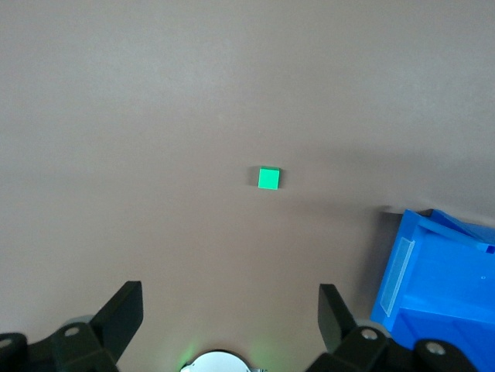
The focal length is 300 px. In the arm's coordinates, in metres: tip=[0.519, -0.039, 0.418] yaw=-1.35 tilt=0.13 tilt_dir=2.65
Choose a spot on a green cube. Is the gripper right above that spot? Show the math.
Green cube: at (268, 174)
Spot straight below the gripper: (262, 183)
Offset right in the image ~ 0.011 m
Offset up in the image ~ 0.017 m
Image right, in the arm's axes = (cos(yaw), sin(yaw)) = (cos(-1.35), sin(-1.35)) = (0.219, -0.976)
Image up, in the arm's axes = (-sin(yaw), cos(yaw)) = (0.976, 0.219)
Move = offset right * image right + offset up * image up = 0.011 * (0.219, -0.976) + 0.017 * (0.976, 0.219) = (0.019, -0.007) m
Target = tip + move = (0.519, -0.039) + (0.019, -0.007) = (0.538, -0.046) m
Distance to move = sqrt(0.019**2 + (-0.007)**2) = 0.02025 m
Lined up (within 0.02 m)? 0.02025 >= 0.02, so no
